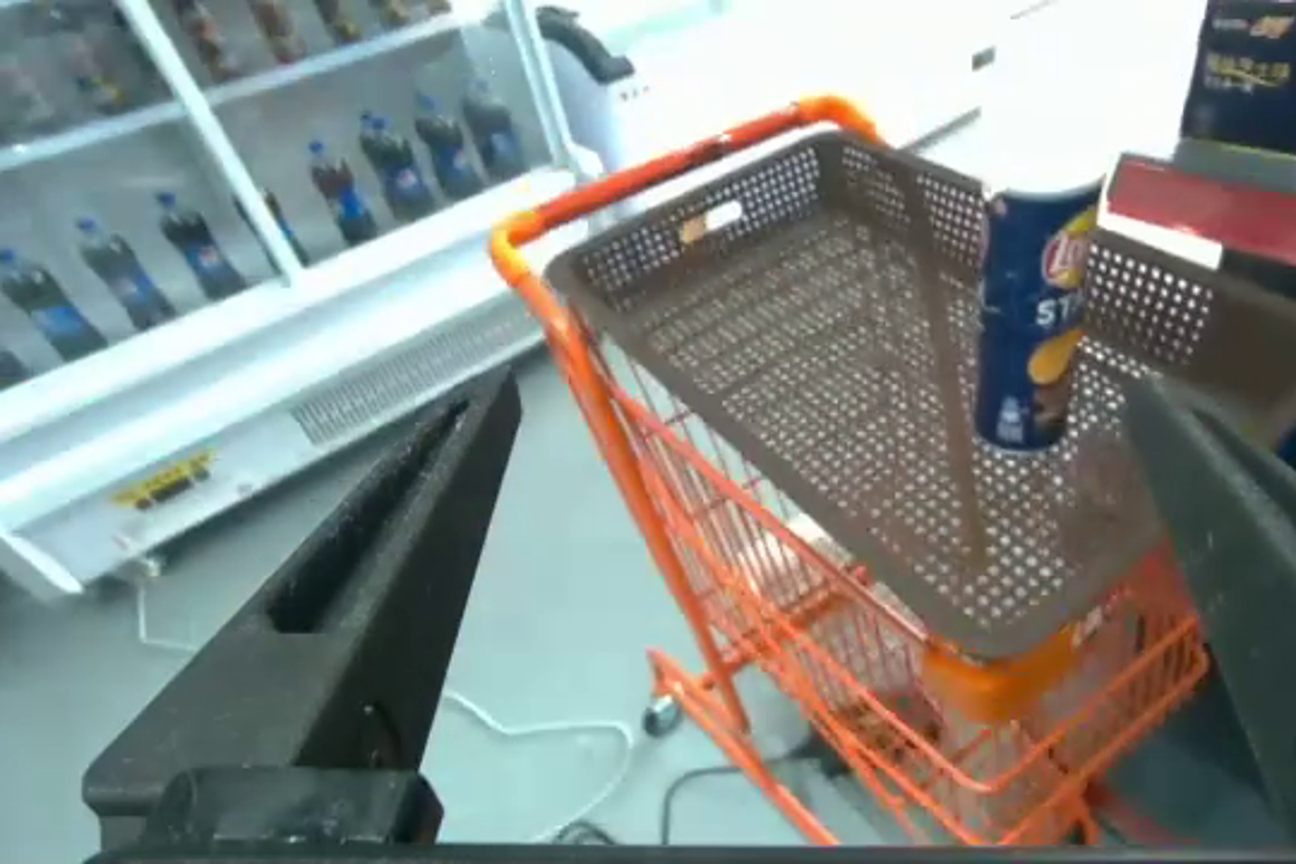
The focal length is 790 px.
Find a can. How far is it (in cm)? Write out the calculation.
Location: (1040, 313)
Edges: (982, 305), (1079, 319)
Size in pixels = √((1079 − 982)² + (319 − 305)²) = 98 px
True size ≈ 5.7 cm
Distance = focal length × true size ÷ size in pixels = 790 × 5.7 ÷ 98 = 45.9 cm
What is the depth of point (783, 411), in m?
0.623
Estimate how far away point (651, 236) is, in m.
0.700
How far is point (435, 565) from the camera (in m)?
0.098
